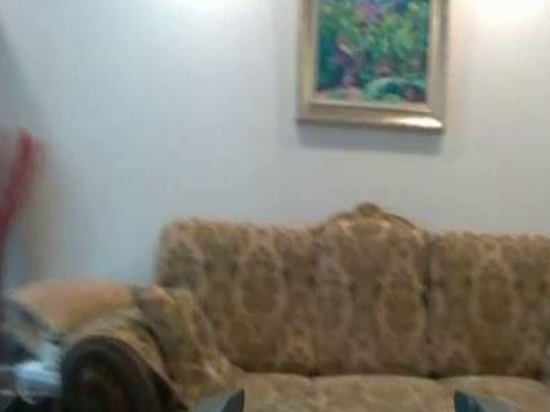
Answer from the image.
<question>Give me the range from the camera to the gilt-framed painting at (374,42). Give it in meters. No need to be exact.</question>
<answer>Close to 2.4m.</answer>
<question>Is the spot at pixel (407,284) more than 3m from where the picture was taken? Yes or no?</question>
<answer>no</answer>
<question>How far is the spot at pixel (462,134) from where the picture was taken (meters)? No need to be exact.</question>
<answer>Estimated at 2.3m.</answer>
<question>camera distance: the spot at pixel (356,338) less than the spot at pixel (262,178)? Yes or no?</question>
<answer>yes</answer>
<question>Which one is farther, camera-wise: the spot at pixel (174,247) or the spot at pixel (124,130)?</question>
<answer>the spot at pixel (124,130)</answer>
